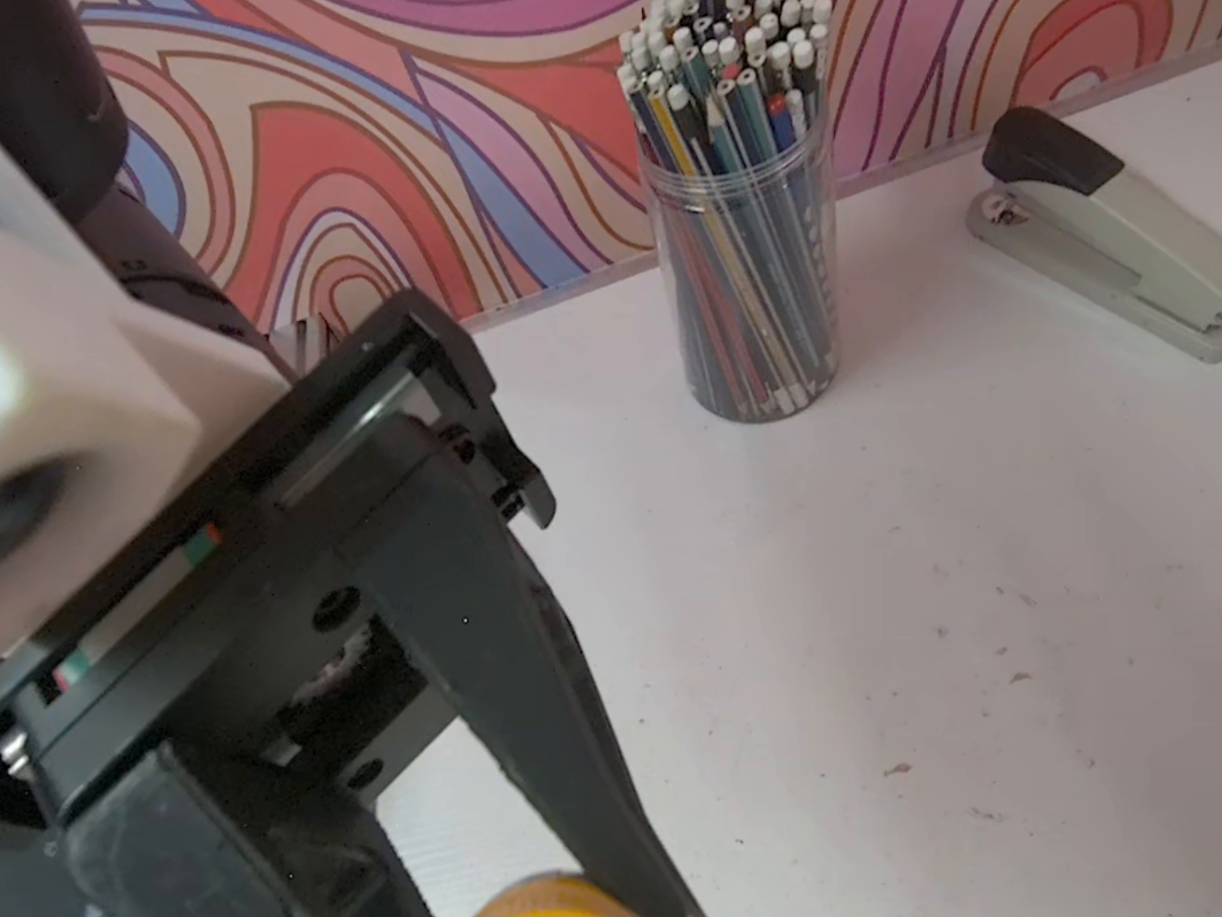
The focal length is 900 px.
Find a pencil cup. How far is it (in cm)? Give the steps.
Position in the image: (747, 223)
Edge pixels: (674, 295), (827, 268)
Size in pixels = sqrt((827 - 674)^2 + (295 - 268)^2) = 155 px
Physical size: about 7.4 cm
Depth = focal length * physical size / size in pixels = 900 * 7.4 / 155 = 43.0 cm
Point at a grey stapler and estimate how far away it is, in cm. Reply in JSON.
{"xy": [1069, 212], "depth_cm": 45.0}
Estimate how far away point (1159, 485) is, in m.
0.40
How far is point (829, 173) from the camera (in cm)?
40.4
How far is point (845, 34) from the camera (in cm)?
56.0
